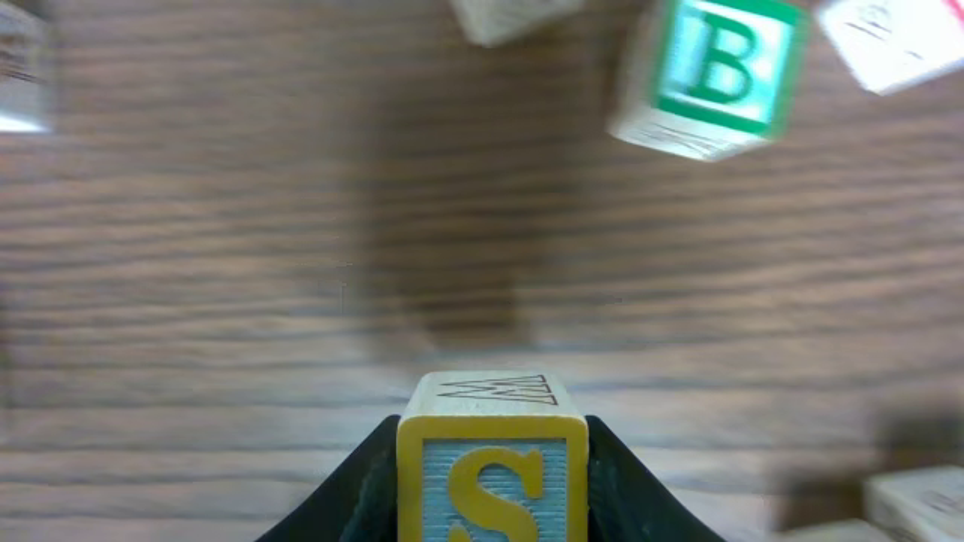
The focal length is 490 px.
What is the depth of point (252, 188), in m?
0.136
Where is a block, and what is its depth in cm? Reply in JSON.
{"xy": [493, 431], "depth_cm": 7.6}
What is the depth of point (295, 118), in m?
0.135
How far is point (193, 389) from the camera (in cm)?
13.8
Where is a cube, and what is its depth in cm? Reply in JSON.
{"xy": [895, 36], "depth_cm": 12.2}
